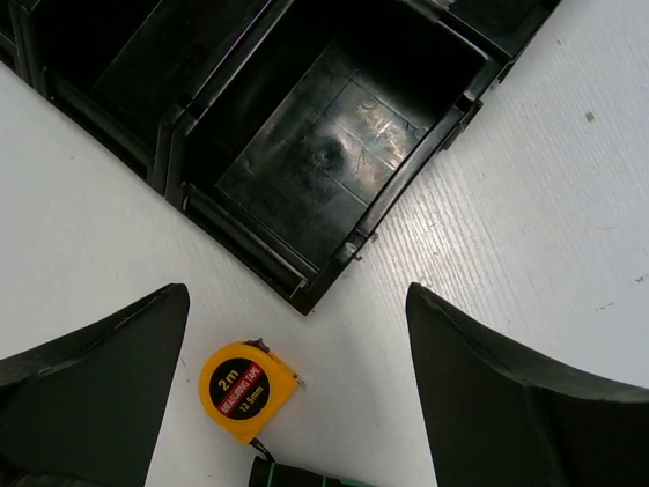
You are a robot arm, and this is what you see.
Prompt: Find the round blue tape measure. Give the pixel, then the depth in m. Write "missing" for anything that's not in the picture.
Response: missing

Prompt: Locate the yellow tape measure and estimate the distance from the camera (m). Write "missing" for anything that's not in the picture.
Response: column 246, row 391, 0.289 metres

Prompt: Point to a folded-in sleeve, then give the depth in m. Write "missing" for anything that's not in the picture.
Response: missing

